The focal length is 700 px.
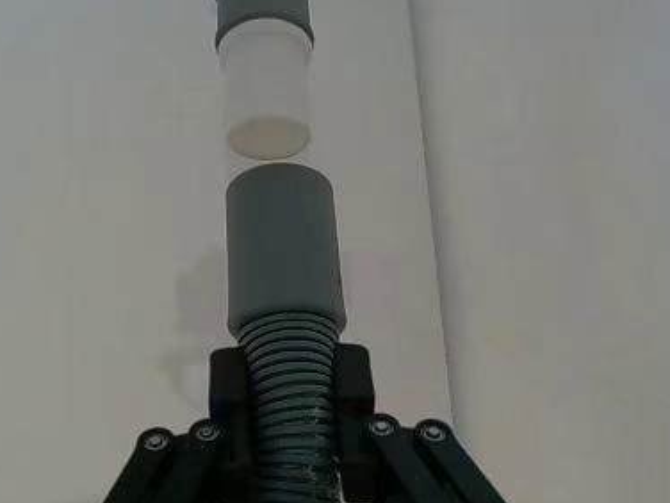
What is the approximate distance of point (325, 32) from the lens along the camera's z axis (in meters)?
0.433

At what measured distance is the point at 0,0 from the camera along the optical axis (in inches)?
14.29

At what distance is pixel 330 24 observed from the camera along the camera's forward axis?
1.431 ft

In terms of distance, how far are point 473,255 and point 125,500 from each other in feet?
1.135

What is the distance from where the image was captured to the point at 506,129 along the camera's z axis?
1.415ft

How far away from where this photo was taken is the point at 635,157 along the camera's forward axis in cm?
36.7

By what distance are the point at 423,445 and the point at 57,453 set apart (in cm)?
24.0

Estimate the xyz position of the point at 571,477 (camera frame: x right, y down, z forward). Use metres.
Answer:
(0.123, 0.119, 0.376)

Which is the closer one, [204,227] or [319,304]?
[319,304]

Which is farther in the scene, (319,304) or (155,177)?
(155,177)

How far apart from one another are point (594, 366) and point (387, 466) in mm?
267

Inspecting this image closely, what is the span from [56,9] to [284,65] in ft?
0.811

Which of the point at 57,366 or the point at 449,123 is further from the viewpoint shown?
the point at 449,123

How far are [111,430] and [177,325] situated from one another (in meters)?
0.063

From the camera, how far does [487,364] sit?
0.436 m

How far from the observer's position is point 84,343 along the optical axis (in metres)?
0.339

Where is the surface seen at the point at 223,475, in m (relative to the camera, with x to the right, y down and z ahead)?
(-0.023, 0.047, 0.142)

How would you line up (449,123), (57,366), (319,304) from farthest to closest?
(449,123)
(57,366)
(319,304)

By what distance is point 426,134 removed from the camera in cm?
46.1

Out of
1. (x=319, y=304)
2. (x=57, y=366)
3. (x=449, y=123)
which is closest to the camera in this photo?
(x=319, y=304)

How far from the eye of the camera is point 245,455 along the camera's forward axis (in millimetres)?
144

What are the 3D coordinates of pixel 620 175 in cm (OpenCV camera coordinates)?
(14.5, -3.8, 37.4)

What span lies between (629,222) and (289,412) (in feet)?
0.892
